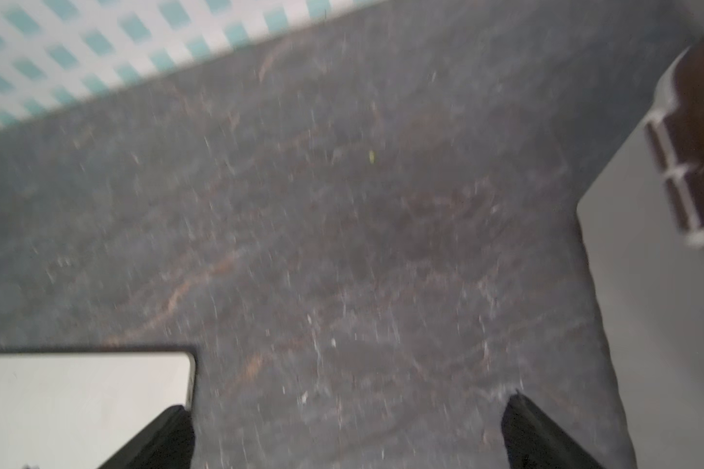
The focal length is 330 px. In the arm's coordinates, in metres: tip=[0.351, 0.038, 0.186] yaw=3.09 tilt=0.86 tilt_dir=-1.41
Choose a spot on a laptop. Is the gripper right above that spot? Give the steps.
Laptop: pixel (49, 407)
Going straight down, the gripper lands at: (397, 400)
Error right in the image: about -0.350 m
Error up in the image: about -0.012 m
Image right, in the arm's axes = (cos(yaw), sin(yaw)) = (cos(3.09), sin(3.09)) = (-0.999, 0.052)
Image up, in the arm's axes = (-sin(yaw), cos(yaw)) = (-0.052, -0.999)
Move = error right * image right + error up * image up = -0.350 * (-0.999, 0.052) + (-0.012) * (-0.052, -0.999) = (0.350, -0.006) m
New position = tip + move = (0.351, 0.038) + (0.350, -0.006) = (0.701, 0.032) m
Length of the move = sqrt(0.350^2 + (-0.006)^2) = 0.350 m
Lined up (within 0.02 m)? 0.350 >= 0.02, so no
